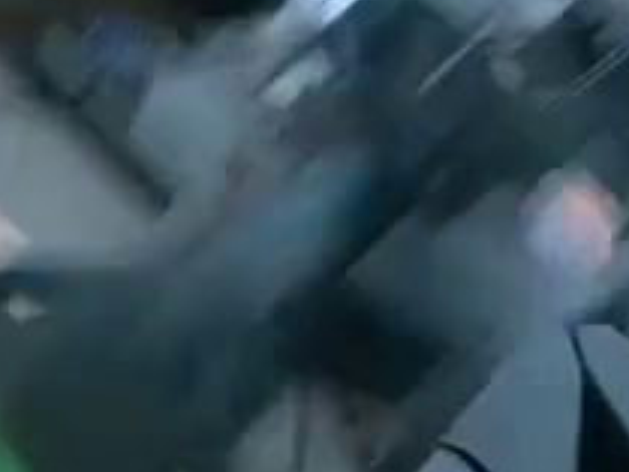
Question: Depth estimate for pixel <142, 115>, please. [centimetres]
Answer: 125.5 cm

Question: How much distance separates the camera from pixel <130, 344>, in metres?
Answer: 0.262 m

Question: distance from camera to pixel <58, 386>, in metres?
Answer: 0.264 m

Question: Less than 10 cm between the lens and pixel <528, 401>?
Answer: yes

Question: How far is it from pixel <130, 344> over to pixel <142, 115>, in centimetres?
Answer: 102.2 cm

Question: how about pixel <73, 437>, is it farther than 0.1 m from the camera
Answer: yes

